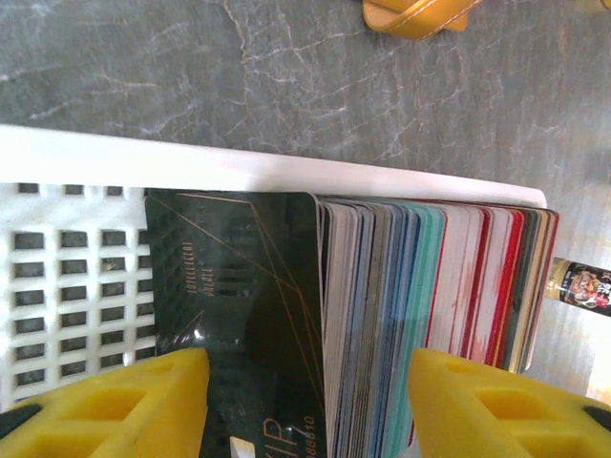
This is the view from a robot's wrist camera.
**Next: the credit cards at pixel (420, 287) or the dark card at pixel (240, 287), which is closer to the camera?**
the dark card

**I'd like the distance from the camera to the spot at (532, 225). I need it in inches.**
6.2 inches

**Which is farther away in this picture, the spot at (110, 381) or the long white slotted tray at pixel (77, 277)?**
the long white slotted tray at pixel (77, 277)

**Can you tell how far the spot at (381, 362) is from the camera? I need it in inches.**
4.3 inches

